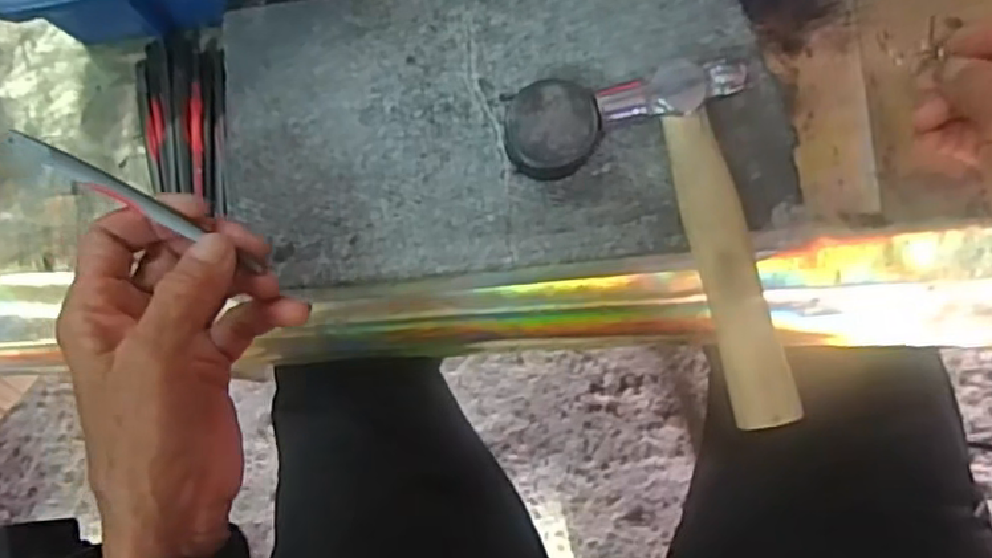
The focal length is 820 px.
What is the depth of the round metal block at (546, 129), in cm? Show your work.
Edge pixels: (501, 129), (604, 129)
Physical size ≈ 4.3 cm
Apparent size = 604 − 501 = 103 px
Depth = focal length × physical size / apparent size = 820 × 4.3 / 103 = 34.2 cm
